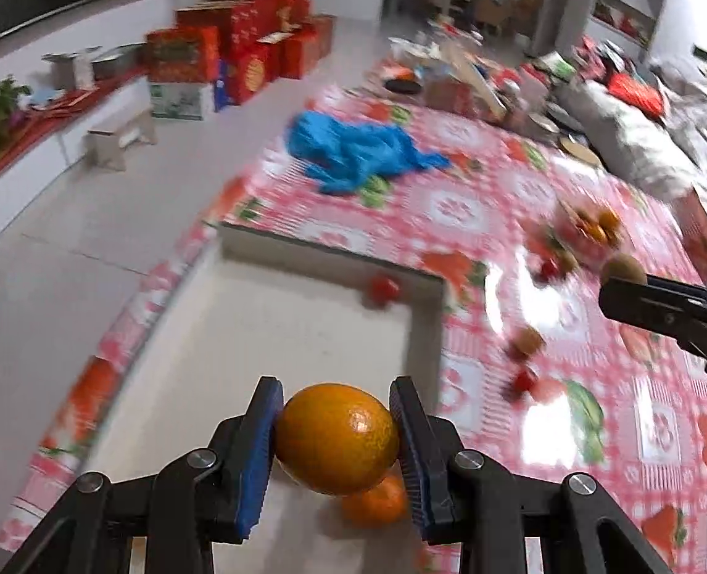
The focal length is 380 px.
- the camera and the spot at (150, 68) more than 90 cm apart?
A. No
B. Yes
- B. Yes
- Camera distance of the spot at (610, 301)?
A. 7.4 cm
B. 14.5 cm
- B. 14.5 cm
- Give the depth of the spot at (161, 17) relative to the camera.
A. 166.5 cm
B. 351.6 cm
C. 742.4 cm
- A. 166.5 cm
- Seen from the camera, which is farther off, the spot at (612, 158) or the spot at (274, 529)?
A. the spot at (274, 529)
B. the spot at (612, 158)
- B. the spot at (612, 158)
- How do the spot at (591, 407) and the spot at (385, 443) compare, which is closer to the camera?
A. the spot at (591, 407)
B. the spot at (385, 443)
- B. the spot at (385, 443)
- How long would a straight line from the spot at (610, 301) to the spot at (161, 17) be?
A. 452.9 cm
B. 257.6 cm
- B. 257.6 cm
